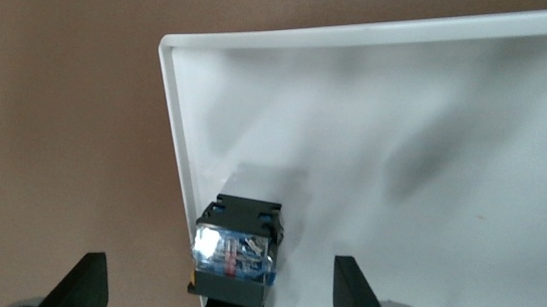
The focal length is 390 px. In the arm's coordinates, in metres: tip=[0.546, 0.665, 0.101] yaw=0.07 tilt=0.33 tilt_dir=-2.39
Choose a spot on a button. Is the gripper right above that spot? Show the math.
Button: pixel (236, 258)
Where the gripper would land: (229, 253)
Offset right in the picture ≈ 0.004 m
Offset up in the picture ≈ -0.002 m
Picture right, in the arm's axes = (cos(yaw), sin(yaw)) = (cos(0.07), sin(0.07)) = (0.998, 0.070)
Picture up, in the arm's axes = (-sin(yaw), cos(yaw)) = (-0.070, 0.998)
Move = offset right × picture right + offset up × picture up = 0.004 × (0.998, 0.070) + (-0.002) × (-0.070, 0.998) = (0.004, -0.002) m
New position = tip + move = (0.546, 0.665) + (0.004, -0.002) = (0.550, 0.663) m
Length of the move = √(0.004² + (-0.002)²) = 0.004 m
Lined up (within 0.02 m)? 0.004 < 0.02, so yes
